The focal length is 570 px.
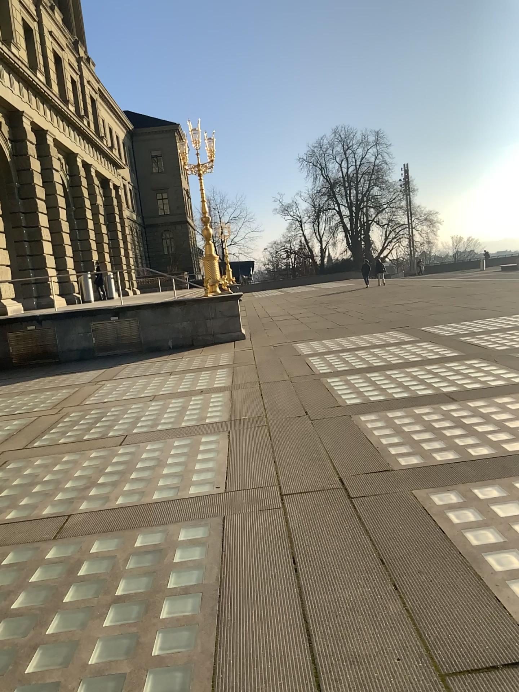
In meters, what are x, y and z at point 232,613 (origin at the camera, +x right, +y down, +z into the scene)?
(-0.12, 1.26, 2.63)

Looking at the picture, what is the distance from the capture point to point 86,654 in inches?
97.1

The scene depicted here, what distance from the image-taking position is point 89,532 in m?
3.62

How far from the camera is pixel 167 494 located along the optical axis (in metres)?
4.20

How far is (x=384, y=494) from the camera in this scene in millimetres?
3727

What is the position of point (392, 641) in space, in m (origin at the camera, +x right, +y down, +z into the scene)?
(0.54, 1.22, 2.32)

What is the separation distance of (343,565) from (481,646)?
85cm

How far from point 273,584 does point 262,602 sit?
16 cm

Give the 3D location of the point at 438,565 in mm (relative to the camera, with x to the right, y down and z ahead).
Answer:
(879, 1110, 2814)

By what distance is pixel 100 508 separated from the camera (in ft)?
13.2

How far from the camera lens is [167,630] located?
2.58m

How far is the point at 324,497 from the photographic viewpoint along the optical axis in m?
3.80

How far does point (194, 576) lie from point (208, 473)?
1.52 m

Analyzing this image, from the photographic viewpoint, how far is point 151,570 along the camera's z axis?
3.12 m

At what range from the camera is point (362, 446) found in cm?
471
